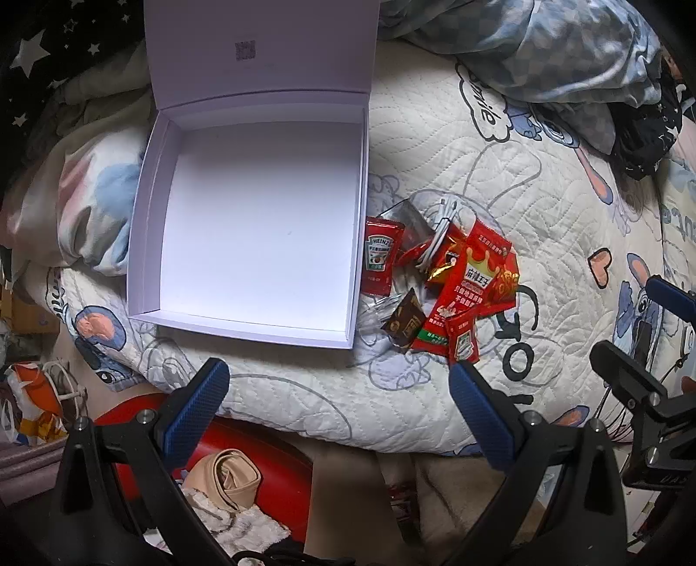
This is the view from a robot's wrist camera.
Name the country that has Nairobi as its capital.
Nairobi is the capital of Kenya.
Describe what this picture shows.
Black gripper arms with blue pads reach over a bed with a cartoon-patterned quilt, where a pale box sits beside a pile of small packets.
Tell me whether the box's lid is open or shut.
Open
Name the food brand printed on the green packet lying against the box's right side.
The packet against the box's right side is red, not green, and it says Heinz.
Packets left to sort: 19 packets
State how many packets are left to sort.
There are 19 packets left to sort.
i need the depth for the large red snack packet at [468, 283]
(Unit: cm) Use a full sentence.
The distance from the camera to the large red snack packet at [468, 283] is 25.2 centimeters.
